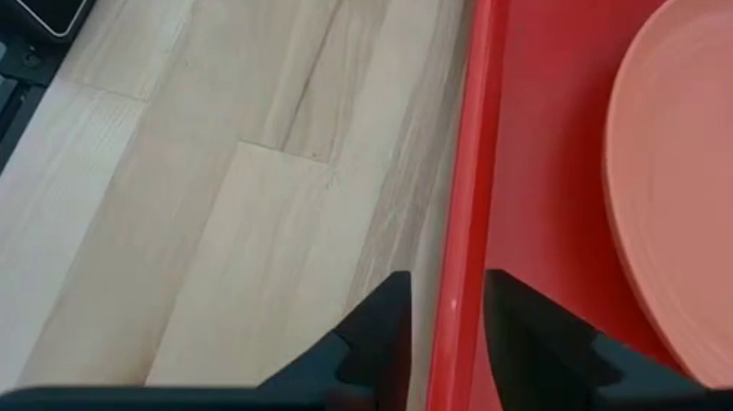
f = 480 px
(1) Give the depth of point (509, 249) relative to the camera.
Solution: 8.2 in
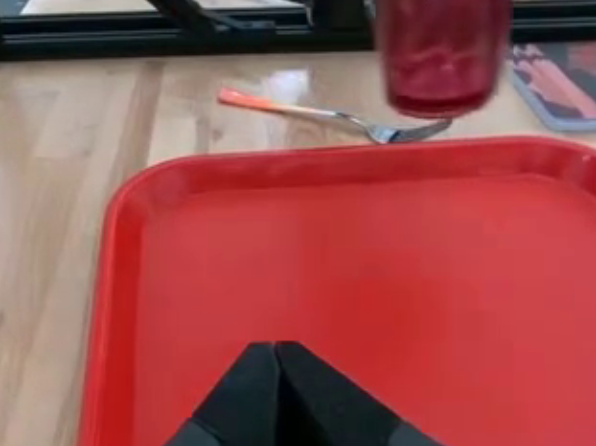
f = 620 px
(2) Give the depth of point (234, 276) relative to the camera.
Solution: 14.5 in
